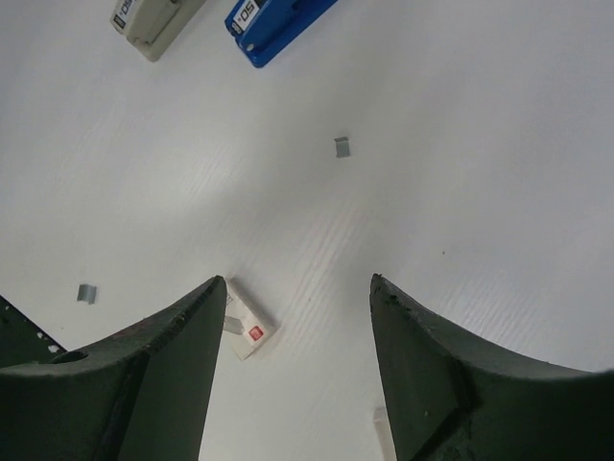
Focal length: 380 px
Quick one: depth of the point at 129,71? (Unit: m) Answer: About 0.320 meters from the camera.
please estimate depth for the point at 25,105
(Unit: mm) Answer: It's 345 millimeters away.
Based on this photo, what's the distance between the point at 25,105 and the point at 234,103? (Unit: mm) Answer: It's about 211 millimeters.
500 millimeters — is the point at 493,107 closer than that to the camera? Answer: yes
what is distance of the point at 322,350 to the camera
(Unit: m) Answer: Roughly 0.273 meters.
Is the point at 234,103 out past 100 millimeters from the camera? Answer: yes
